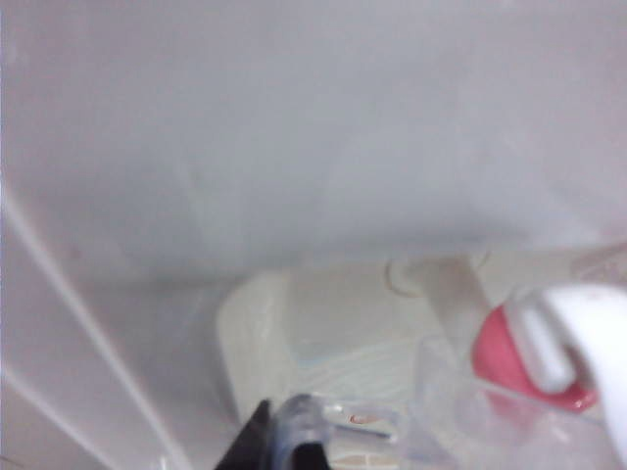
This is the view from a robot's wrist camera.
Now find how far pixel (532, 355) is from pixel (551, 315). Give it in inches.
0.4 in
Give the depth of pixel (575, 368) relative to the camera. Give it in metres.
0.080 m
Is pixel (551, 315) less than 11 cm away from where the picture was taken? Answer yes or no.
yes
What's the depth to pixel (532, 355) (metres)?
0.084 m
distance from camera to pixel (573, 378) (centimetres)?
8.1 cm
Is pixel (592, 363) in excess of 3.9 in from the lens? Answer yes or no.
no
